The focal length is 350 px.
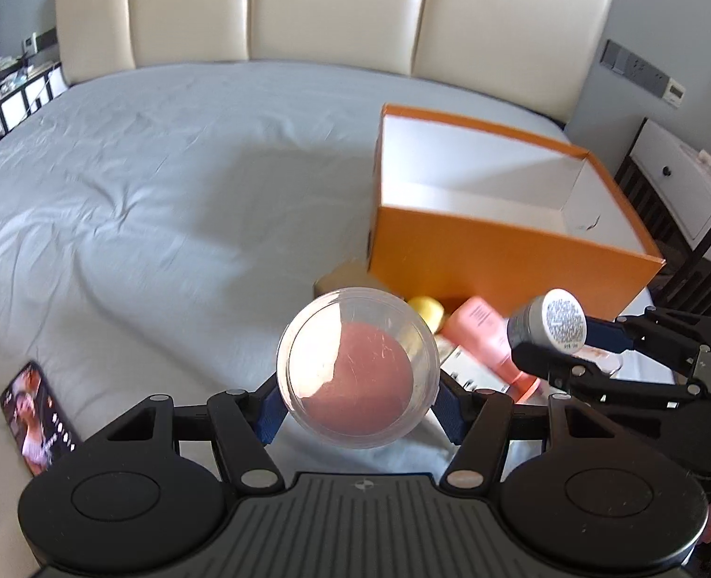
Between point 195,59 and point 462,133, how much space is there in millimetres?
923

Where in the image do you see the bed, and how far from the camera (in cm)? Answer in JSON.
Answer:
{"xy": [173, 205], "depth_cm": 41.1}

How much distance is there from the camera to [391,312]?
128 mm

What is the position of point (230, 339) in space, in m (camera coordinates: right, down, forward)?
(-0.113, 0.045, 0.301)

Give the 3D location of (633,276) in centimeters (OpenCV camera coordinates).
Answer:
(27.6, -1.3, 26.8)

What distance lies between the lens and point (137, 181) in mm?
441

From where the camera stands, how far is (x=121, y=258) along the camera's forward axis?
1.143ft

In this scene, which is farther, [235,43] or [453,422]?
[235,43]

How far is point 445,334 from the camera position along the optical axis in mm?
303

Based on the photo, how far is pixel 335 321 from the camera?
0.13 meters

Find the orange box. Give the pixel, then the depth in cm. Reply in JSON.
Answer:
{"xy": [502, 271], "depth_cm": 28.4}

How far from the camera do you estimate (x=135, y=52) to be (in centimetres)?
80.3

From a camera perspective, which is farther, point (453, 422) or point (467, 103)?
point (467, 103)

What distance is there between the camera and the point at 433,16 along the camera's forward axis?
657 mm

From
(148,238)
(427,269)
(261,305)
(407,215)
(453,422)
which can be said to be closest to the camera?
(453,422)

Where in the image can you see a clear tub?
(356, 366)

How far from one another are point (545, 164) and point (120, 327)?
0.55 metres

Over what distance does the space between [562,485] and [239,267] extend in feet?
1.14

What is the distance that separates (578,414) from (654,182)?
1.05 m

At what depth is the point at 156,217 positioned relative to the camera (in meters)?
0.40
